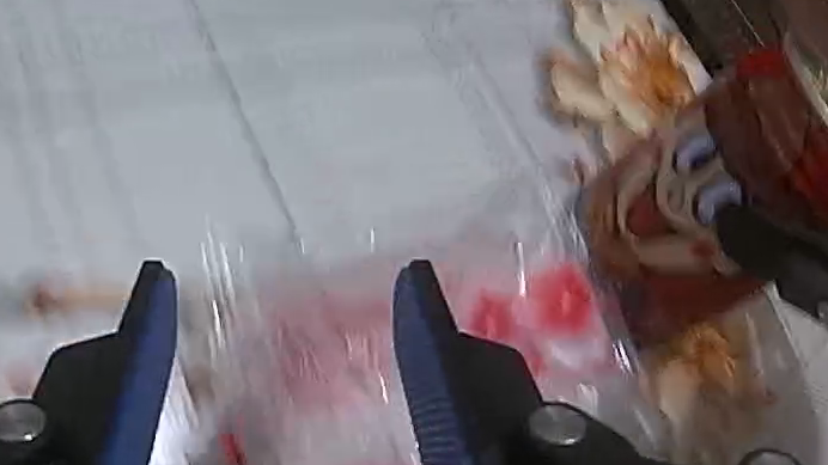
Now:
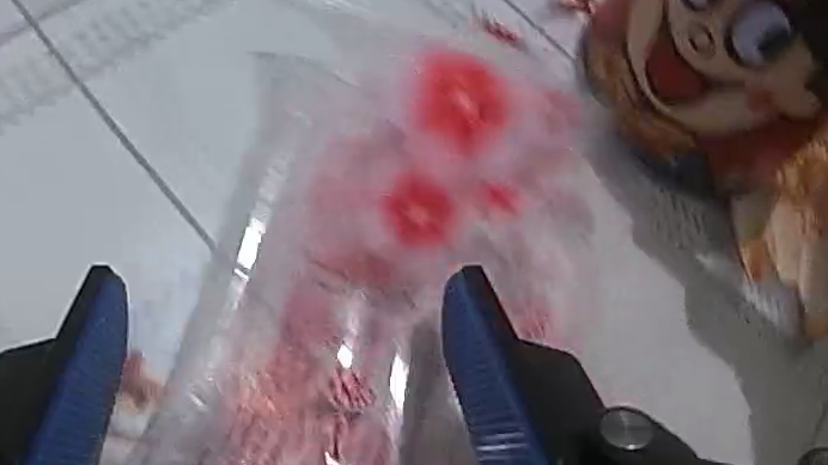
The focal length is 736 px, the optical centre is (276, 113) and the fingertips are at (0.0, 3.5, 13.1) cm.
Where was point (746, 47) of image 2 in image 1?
[705, 209]
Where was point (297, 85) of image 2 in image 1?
[379, 160]
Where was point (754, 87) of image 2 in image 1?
[700, 241]
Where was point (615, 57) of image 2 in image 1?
[603, 203]
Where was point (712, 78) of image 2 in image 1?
[674, 225]
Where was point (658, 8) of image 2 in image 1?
[651, 169]
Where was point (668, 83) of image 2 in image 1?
[640, 221]
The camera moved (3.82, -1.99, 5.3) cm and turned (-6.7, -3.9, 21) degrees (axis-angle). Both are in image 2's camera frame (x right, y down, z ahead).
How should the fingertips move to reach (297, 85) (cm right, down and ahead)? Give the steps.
Same point in image 1: (379, 160)
Lens distortion: small
Corrected for the turn = (379, 160) rotated by (6.7, 3.9, -21) degrees = (424, 26)
Parallax in x = 424 - 297 = 127 px
Pixels from centre = 424 - 276 = 148 px
Depth = (focal length * move right - pixels from centre * move ahead) / parallax = (736 * 3.82 - 148 * 5.3) / 127 = (2811.52 - 784.4) / 127 = 2027.12 / 127 = 16.0 cm
Right of the camera = (x - centre x) * depth / focal length = (297 - 276) * 16.0 / 736 = 0.5 cm
Down from the camera = (y - centre y) * depth / focal length = (85 - 113) * 16.0 / 736 = -0.6 cm
Offset = (right, down, depth) - fingertips = (0.5, -0.6, 16.0) - (0.0, 3.5, 13.1) = (0.5, -4.1, 2.9) cm
Would closing now pinch that exact spot? no
